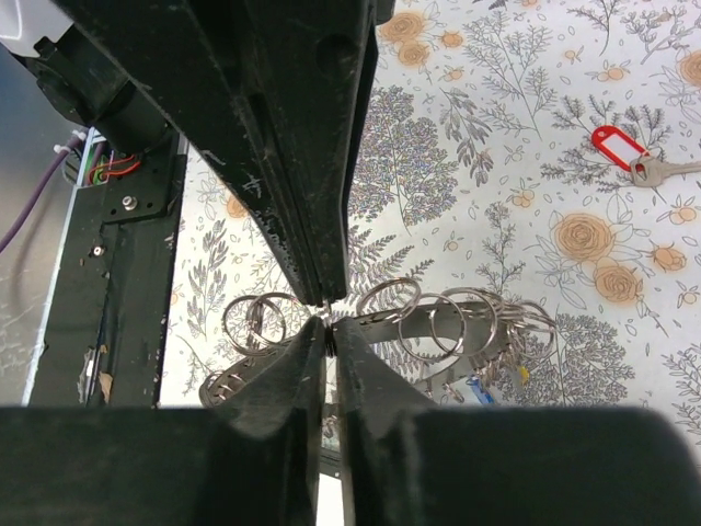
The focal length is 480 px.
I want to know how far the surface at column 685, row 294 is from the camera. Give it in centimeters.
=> 32.1cm.
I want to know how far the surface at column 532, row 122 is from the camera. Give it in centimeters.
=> 40.2cm.
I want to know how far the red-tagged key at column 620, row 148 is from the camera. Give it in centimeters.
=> 37.3cm.
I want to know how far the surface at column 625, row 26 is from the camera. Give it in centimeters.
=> 42.2cm.
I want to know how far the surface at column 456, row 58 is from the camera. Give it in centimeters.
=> 44.8cm.
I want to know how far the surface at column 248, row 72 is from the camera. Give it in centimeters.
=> 8.8cm.
